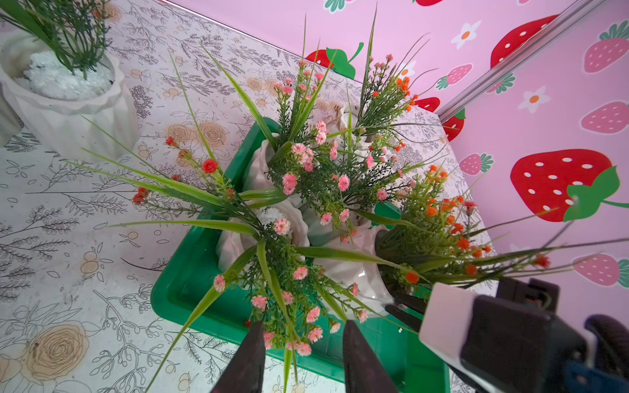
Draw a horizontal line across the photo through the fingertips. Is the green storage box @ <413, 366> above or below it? below
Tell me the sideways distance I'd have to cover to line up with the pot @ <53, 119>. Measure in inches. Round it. 8 in left
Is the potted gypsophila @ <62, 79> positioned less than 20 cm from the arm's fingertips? no
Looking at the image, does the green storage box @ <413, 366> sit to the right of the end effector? yes
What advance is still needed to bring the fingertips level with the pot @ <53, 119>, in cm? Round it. 13 cm
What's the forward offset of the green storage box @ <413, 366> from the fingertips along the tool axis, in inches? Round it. 5 in
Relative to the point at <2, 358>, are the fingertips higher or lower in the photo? higher
